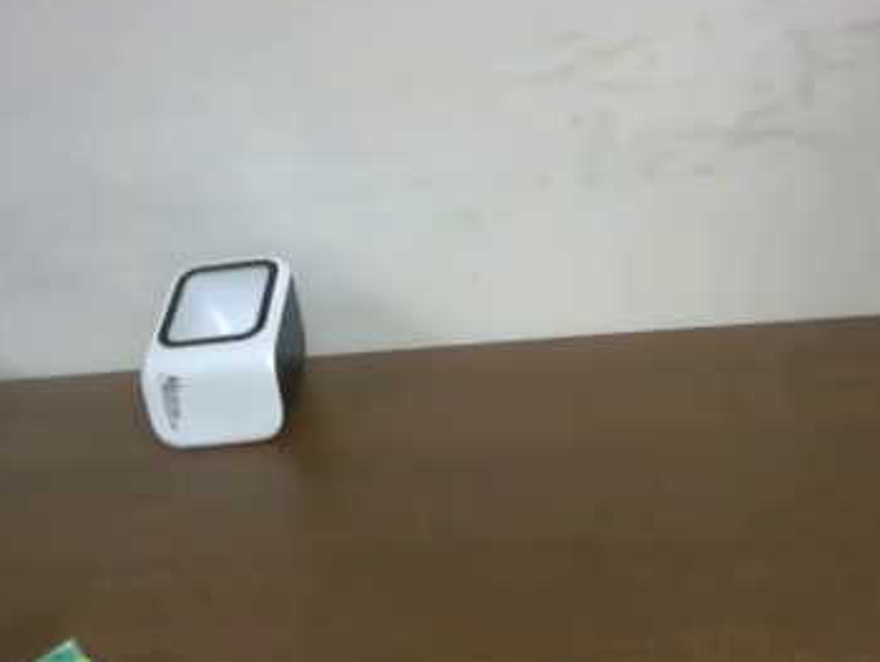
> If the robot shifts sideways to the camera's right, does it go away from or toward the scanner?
Away from
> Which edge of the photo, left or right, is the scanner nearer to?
Left
